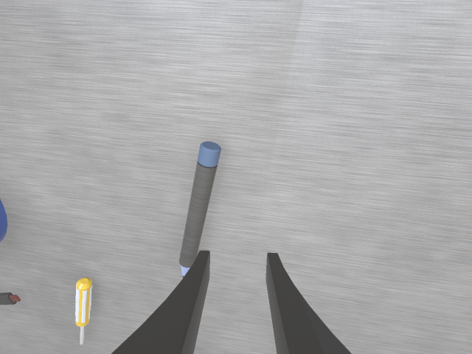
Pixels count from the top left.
Q: How should I move, left or right, to get my gripper in line with the plug near <8, 299>? Reply in plain English.
A: Left, that's it.
Q: How should I move, left or right, to get my gripper in line with the screwdriver near <83, 304>? Reply in plain English.
A: Left, that's it.
Q: How should I move, left or right, to get my gripper in line with the marker near <199, 203>? Reply in plain English.
A: Left, that's it.
Q: How should I move, left or right, to get my gripper in line with the surface at <381, 349>? Reply in plain English.
A: Right, that's it.
Q: How should I move, left or right, to get my gripper in line with the surface at <411, 282>? Reply in plain English.
A: Right, that's it.
Q: What's the horizontal offset of the surface at <226, 105> from the tool tip in this view, in cm? Reply in plain English.
A: 0.7 centimeters to the left or so.
